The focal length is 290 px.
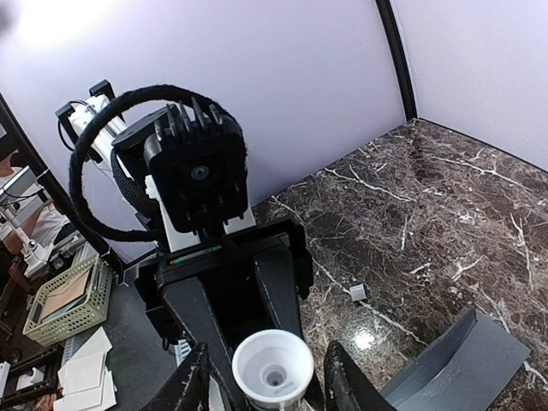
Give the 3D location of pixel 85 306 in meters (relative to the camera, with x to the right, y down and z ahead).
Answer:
(-0.433, 0.241, 0.583)

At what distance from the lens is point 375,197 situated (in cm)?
60.9

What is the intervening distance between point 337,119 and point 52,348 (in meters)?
1.017

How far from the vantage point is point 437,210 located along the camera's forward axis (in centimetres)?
50.4

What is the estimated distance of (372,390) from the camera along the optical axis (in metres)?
0.062

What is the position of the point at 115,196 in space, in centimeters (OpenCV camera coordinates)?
(-39.1, -2.5, 69.3)

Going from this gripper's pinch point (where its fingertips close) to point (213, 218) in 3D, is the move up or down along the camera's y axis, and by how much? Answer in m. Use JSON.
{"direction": "up", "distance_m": 0.046}

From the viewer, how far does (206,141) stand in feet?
0.324

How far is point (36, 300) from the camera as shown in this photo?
68.0cm

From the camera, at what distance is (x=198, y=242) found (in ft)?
0.544

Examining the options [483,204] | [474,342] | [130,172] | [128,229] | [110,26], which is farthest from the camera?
[128,229]

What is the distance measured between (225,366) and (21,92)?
2.457 ft

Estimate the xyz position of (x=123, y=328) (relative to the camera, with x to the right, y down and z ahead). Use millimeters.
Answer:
(-327, 280, 581)

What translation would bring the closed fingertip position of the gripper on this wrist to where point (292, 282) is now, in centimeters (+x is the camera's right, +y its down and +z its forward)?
(1.2, -1.6, 4.2)

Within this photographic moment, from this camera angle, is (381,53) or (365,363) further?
(381,53)

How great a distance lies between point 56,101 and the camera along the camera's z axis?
530mm

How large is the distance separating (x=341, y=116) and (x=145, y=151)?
775 mm

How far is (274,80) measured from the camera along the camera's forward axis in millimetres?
688

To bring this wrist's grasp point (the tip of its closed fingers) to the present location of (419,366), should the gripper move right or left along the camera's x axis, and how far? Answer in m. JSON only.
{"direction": "right", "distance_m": 0.194}

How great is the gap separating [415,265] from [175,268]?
421mm

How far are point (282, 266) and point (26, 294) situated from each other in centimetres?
397.3

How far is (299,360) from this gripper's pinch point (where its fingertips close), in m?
0.017

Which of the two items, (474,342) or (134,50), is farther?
(134,50)

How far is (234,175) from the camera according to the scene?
0.383ft

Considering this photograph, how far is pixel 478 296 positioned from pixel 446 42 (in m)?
0.596

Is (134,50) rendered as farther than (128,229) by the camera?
No

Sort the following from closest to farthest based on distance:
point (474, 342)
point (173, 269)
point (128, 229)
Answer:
point (173, 269)
point (474, 342)
point (128, 229)
